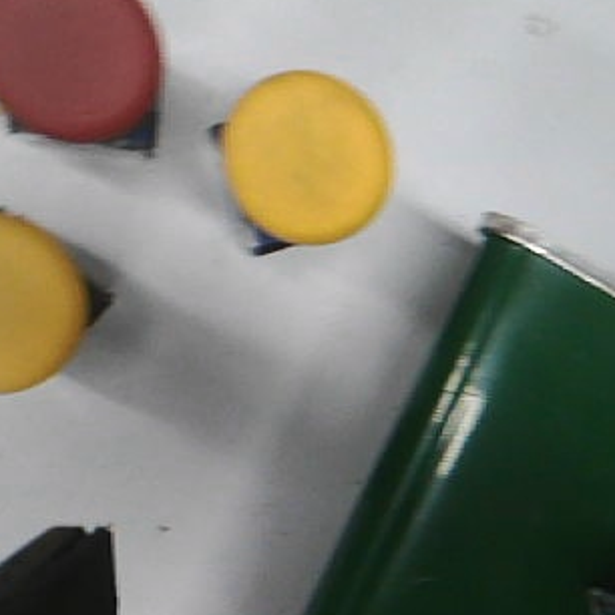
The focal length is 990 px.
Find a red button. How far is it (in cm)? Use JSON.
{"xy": [67, 43], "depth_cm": 20.7}
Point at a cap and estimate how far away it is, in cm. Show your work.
Pixel: (304, 141)
Edge pixels: (307, 71), (307, 242)
Apparent size = 242 - 71 = 171 px
True size ≈ 3.7 cm
Distance = focal length × true size / apparent size = 990 × 3.7 / 171 = 21.4 cm
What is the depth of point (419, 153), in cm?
30.0
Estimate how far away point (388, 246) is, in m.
0.30
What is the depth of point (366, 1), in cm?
29.2
